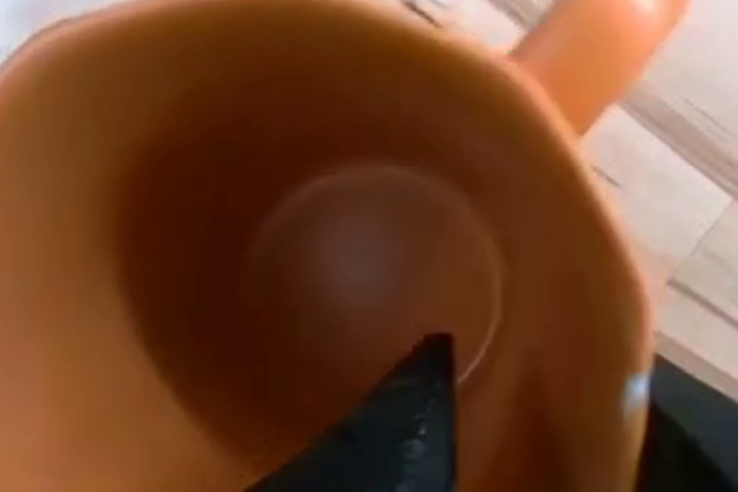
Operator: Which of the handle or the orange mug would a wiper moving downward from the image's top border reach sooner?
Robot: The handle
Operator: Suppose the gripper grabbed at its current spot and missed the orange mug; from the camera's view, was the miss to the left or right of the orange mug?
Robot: Right
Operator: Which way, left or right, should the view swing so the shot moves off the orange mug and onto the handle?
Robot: Right
